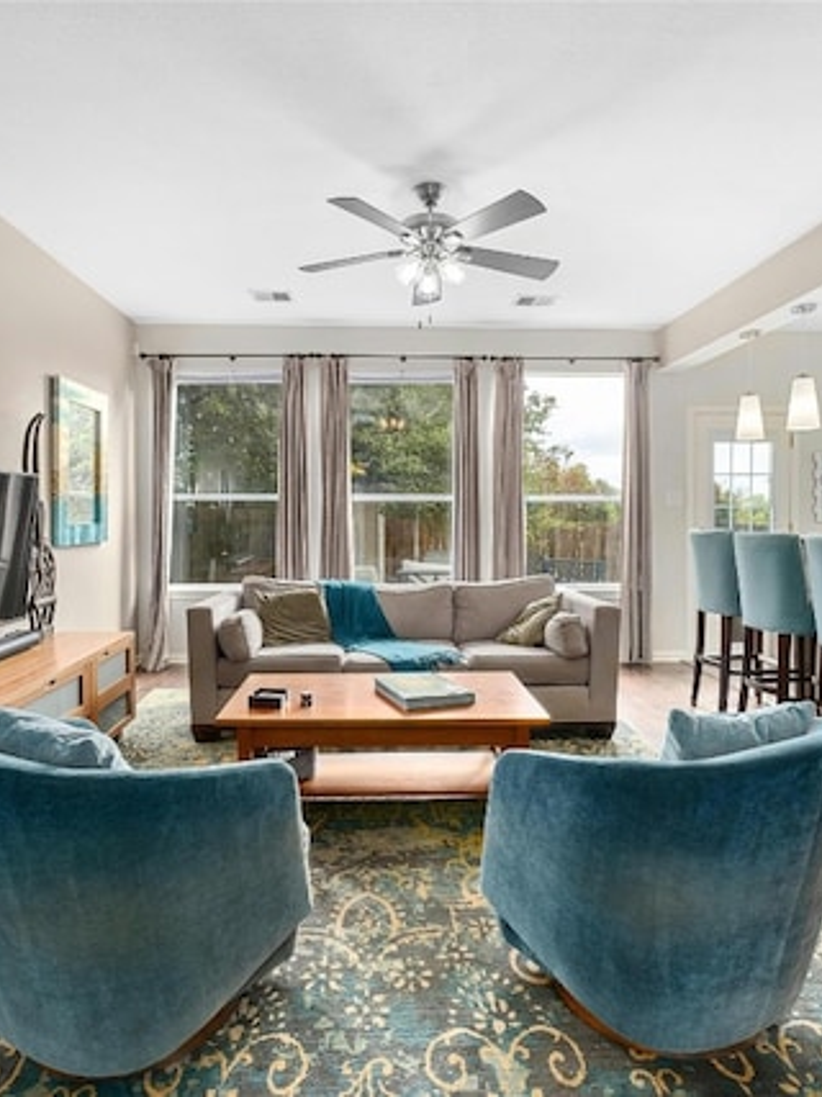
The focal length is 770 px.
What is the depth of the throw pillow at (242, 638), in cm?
397.9
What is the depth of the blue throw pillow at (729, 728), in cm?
155.6
